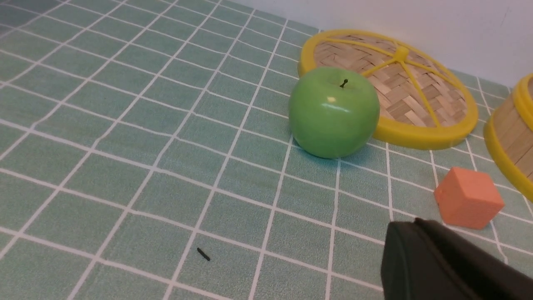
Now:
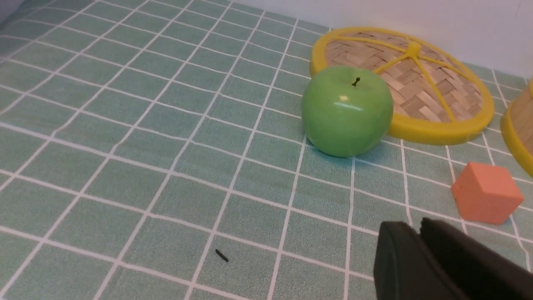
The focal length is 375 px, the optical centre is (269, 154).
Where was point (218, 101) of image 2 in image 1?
[205, 98]
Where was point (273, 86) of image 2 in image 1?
[261, 85]
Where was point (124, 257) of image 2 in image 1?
[103, 253]
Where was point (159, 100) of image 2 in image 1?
[144, 94]
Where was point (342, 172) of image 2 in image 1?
[327, 174]
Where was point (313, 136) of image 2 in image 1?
[299, 136]
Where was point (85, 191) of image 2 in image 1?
[65, 185]
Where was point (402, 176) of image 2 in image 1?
[386, 179]
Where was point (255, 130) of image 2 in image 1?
[242, 128]
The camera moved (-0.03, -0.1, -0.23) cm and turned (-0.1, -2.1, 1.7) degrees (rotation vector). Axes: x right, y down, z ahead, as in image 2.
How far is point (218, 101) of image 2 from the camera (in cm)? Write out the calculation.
In image 1: (205, 98)
Lens distortion: small
Corrected for the turn = (205, 98) rotated by (0.1, 2.1, -1.7) degrees = (217, 99)
Parallax in y = 99 - 101 = -2 px, too small to triangulate
Depth ≈ 36.1 cm
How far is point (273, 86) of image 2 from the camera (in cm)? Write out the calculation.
In image 1: (261, 85)
Lens distortion: small
Corrected for the turn = (261, 85) rotated by (0.1, 2.1, -1.7) degrees = (273, 84)
Parallax in y = 84 - 86 = -2 px, too small to triangulate
Depth ≈ 39.9 cm
